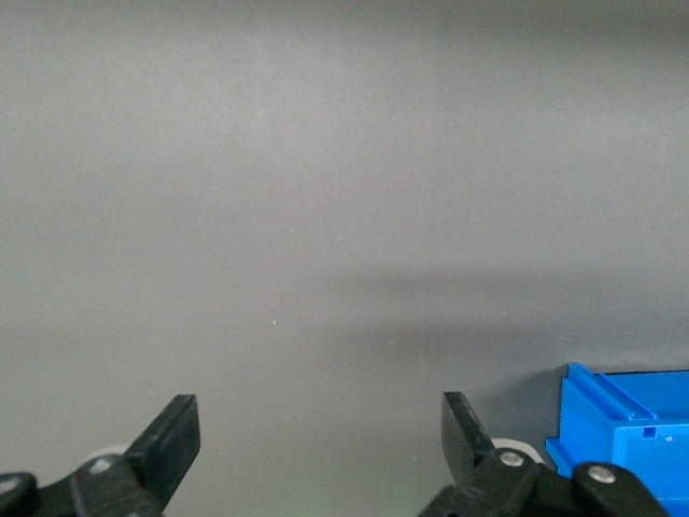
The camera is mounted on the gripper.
Operator: Estimate how far from the lens the spot at column 394, row 417 is. In meters, please. Just the number.
Robot: 0.583
Operator: Could you estimate how far the spot at column 95, row 301 is from the camera? In meters, please. Just the number.
Robot: 0.546
Operator: Which is at a greater distance from the camera, the spot at column 116, row 73 or the spot at column 467, row 439?
Robot: spot at column 116, row 73
Operator: Tell me how far it is between the spot at column 116, row 73 and the spot at column 281, row 53. In meters, please. Just the number.
Robot: 0.197
Operator: depth from camera for the spot at column 281, row 53
In meters, please. Just the number.
Robot: 0.491
Operator: I'd like the distance from the camera to the spot at column 568, row 289. In meters, please. Just the number.
Robot: 0.550
Operator: How far does the camera sit from the spot at column 262, row 147? In meters, please. Just the number.
Robot: 0.512
Operator: Measure the spot at column 262, row 147 to the spot at column 394, row 417, straight line. In meters, please. Just the number.
Robot: 0.403
